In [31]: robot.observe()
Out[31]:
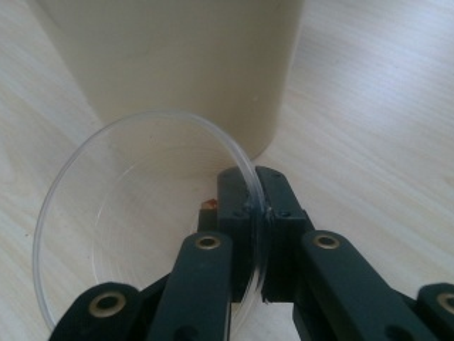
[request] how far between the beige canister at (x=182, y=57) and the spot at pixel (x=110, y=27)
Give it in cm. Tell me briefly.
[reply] Around 2.8 cm, point to point.
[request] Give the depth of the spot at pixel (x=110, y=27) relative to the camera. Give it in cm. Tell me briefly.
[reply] 11.1 cm, roughly.
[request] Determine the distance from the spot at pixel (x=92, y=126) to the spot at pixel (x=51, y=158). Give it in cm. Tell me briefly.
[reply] approx 3.8 cm
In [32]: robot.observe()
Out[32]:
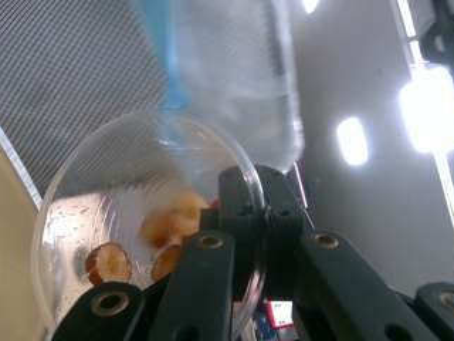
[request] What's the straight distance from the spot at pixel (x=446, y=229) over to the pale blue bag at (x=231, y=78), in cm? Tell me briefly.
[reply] Straight line: 317.2 cm.
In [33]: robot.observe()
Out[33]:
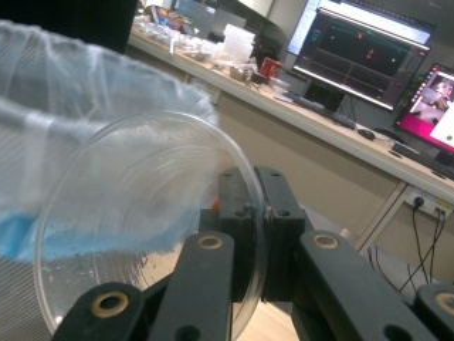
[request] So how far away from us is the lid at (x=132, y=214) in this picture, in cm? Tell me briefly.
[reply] The depth is 16.4 cm.
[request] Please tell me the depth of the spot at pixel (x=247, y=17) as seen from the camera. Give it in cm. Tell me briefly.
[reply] Depth: 223.3 cm.
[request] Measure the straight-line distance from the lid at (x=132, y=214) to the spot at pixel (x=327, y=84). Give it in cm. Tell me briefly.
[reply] It's about 180.6 cm.
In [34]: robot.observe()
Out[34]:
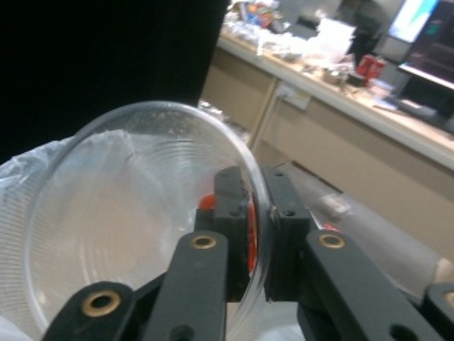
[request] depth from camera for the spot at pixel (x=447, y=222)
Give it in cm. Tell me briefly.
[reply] About 128.7 cm from the camera.
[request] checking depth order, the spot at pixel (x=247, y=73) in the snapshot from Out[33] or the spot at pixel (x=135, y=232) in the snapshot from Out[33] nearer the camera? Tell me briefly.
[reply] The spot at pixel (x=135, y=232) in the snapshot from Out[33] sits closer.
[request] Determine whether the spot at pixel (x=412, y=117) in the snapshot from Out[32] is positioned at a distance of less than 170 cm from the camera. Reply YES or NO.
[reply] NO
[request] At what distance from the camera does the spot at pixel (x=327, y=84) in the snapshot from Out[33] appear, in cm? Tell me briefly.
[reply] Depth: 177.9 cm.
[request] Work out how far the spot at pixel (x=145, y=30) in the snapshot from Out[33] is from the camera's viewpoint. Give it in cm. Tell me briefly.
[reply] 162.5 cm, roughly.
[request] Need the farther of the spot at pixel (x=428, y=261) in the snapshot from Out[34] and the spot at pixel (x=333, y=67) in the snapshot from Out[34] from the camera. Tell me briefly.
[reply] The spot at pixel (x=428, y=261) in the snapshot from Out[34] is further away.
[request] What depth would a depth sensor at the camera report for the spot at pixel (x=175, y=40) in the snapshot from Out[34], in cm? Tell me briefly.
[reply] Somewhere near 112.7 cm.
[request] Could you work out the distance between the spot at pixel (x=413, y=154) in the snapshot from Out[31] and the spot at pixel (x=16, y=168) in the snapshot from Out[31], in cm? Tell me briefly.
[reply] About 28.5 cm, straight-line.
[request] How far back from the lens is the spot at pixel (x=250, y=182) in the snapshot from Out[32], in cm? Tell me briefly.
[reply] Estimated at 9.7 cm.
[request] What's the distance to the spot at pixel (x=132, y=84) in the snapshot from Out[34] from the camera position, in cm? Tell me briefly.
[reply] Its depth is about 111.7 cm.
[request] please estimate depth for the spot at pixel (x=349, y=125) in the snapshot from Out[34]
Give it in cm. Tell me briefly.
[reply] It's roughly 139.7 cm from the lens.
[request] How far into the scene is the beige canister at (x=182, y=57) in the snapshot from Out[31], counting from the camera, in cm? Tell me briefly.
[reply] It's about 12.3 cm away.
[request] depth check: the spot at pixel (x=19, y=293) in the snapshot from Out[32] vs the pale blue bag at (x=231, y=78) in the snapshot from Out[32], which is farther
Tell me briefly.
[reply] The pale blue bag at (x=231, y=78) in the snapshot from Out[32] is more distant.
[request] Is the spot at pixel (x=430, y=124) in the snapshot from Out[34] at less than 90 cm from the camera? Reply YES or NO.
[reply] NO
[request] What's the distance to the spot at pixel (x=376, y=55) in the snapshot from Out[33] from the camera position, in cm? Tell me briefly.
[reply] 164.3 cm from the camera.
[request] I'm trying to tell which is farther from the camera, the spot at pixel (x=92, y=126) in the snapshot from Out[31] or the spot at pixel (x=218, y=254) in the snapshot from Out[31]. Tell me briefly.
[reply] The spot at pixel (x=92, y=126) in the snapshot from Out[31], it's more distant.
